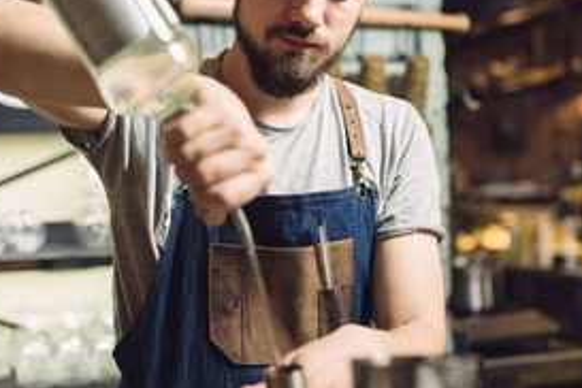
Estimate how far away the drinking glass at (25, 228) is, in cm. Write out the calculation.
Endpoints: (25, 208), (25, 254)
Physical span ≈ 13.9 cm
Span in pixels = 254 - 208 = 46 px
Focal length ≈ 810 px
Depth = focal length × physical span / span in pixels = 810 × 13.9 / 46 = 244.8 cm
